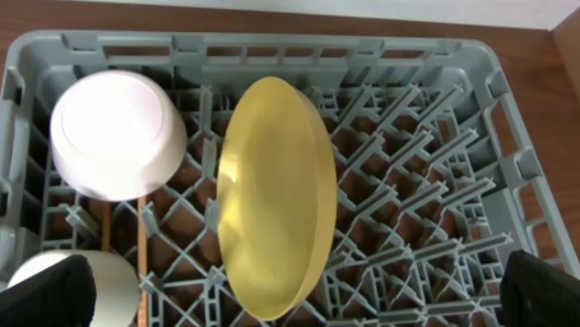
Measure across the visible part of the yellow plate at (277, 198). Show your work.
Real span ≈ 17.2 cm
Edges: (277, 78), (277, 318)
Span in pixels = 318 - 78 = 240 px
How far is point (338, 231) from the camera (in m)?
0.421
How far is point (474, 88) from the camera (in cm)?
48.8
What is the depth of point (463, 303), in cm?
42.1
